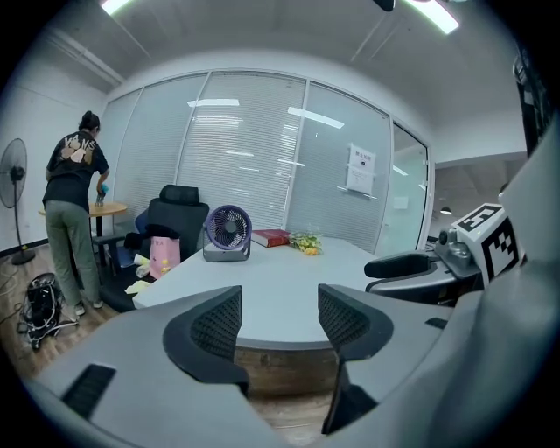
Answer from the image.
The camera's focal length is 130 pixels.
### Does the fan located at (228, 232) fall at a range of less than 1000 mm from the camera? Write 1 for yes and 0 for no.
1

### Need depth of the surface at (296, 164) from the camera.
45.0 in

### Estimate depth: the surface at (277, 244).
28.3 in

